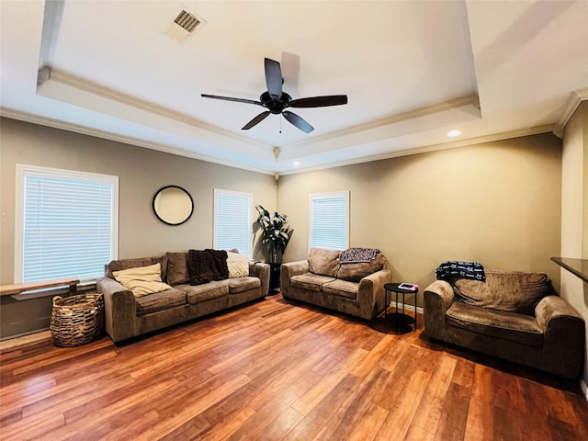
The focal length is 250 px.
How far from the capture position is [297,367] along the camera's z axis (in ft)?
8.15

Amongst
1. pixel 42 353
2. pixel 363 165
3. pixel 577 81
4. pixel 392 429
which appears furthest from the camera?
pixel 363 165

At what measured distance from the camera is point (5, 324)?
9.48 ft

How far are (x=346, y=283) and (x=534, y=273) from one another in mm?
2374

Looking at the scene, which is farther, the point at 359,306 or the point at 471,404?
the point at 359,306

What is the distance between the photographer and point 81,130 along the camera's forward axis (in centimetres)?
336

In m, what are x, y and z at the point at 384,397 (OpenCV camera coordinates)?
(0.77, 1.50, 2.08)

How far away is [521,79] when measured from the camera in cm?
209

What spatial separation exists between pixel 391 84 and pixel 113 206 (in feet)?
13.4

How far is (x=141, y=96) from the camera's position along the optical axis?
3006 mm

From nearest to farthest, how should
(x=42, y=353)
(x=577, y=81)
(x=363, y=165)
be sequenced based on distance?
(x=577, y=81), (x=42, y=353), (x=363, y=165)

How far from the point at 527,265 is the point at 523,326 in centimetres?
119

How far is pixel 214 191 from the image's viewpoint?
4.95 metres

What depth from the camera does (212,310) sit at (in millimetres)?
3740

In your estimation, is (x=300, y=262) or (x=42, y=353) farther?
(x=300, y=262)

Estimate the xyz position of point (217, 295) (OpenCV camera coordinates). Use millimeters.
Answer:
(-1180, 1152, 3789)

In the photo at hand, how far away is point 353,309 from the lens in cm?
370

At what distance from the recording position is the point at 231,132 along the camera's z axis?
4.20 metres

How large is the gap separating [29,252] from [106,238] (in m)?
0.78

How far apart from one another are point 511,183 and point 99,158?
576cm

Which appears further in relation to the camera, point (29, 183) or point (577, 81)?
point (29, 183)

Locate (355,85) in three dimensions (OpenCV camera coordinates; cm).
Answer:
(67, -148, 271)

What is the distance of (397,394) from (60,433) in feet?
8.31
